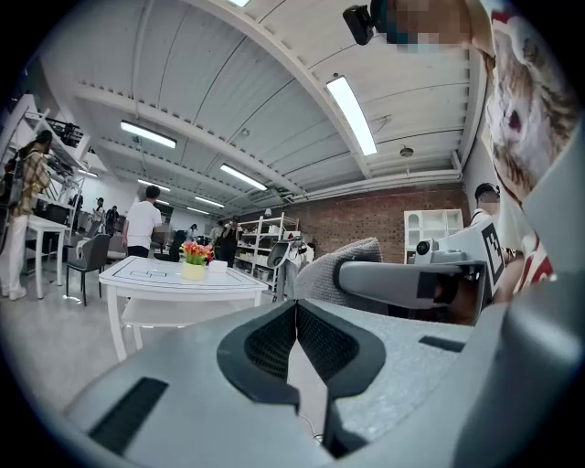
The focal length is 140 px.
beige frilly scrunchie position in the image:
No beige frilly scrunchie in this image
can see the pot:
True
